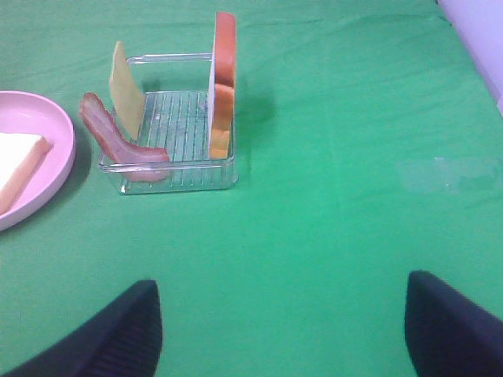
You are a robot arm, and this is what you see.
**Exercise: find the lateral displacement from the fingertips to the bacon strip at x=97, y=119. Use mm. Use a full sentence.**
Measured sideways from the fingers, the position of the bacon strip at x=97, y=119 is 171 millimeters left.

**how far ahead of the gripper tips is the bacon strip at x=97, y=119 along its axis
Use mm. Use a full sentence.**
The fingertips would draw even with the bacon strip at x=97, y=119 after a forward move of 331 millimeters.

